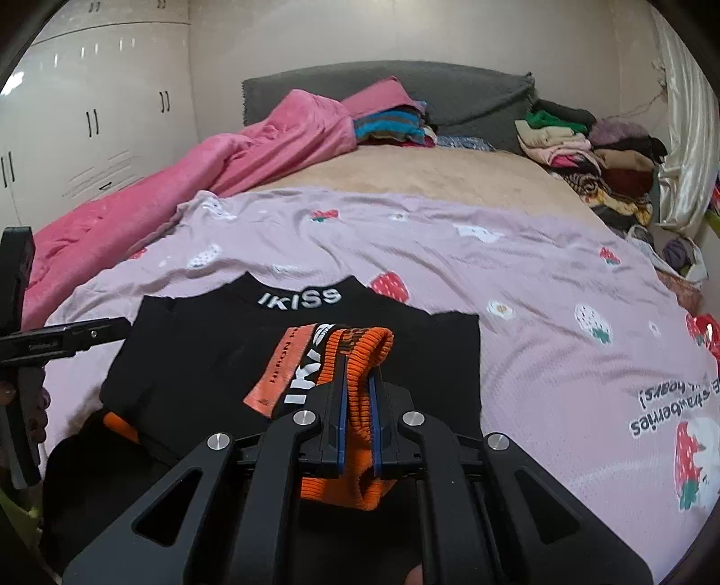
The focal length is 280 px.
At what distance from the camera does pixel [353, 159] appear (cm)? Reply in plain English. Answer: 107.4 cm.
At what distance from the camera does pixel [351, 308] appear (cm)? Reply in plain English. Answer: 29.1 cm.
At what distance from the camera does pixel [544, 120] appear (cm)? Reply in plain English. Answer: 102.9 cm.
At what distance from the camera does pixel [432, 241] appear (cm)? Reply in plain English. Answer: 42.1 cm.
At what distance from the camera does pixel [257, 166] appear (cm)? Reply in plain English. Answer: 82.9 cm.
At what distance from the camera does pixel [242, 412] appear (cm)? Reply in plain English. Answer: 18.8 cm.
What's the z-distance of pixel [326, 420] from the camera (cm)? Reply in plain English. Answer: Somewhere near 7.5 cm.
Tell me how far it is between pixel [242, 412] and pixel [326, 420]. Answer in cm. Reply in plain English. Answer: They're about 14.9 cm apart.
